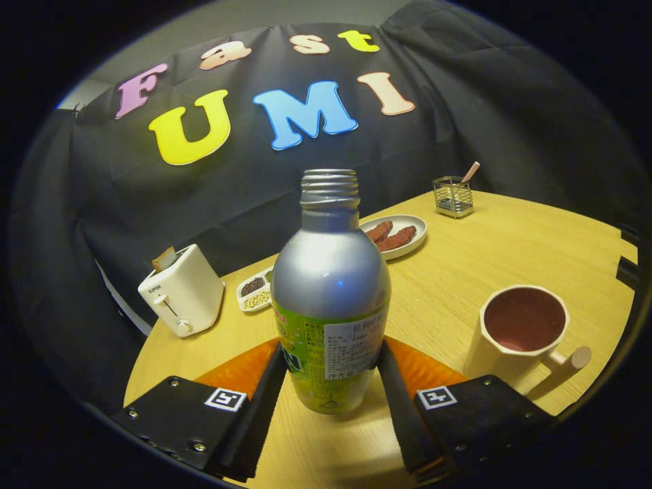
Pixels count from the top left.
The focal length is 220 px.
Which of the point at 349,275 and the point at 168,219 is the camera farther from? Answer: the point at 168,219
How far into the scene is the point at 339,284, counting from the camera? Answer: approx. 0.086 m
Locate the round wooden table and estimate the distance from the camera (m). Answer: 489,252, 0.322 m
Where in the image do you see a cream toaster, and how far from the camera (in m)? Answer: 183,292, 0.352 m
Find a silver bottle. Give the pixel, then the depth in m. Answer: 329,272, 0.087 m
